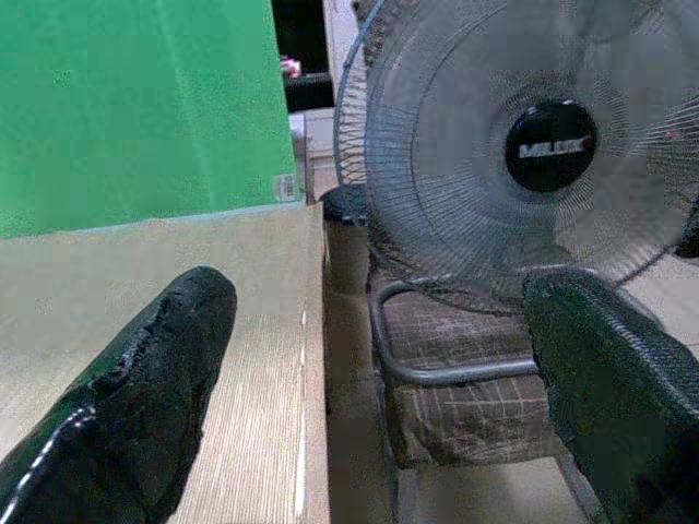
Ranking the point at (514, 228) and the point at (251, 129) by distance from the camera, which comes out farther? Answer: The point at (514, 228).
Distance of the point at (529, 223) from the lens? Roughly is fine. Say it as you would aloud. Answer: Nineteen inches.
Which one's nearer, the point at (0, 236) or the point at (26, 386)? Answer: The point at (26, 386).
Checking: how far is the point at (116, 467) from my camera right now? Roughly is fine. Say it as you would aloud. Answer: Two inches.
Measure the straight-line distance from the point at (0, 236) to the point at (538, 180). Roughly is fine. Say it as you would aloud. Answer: Twenty-two inches.
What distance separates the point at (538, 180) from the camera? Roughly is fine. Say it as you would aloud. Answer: Eighteen inches.
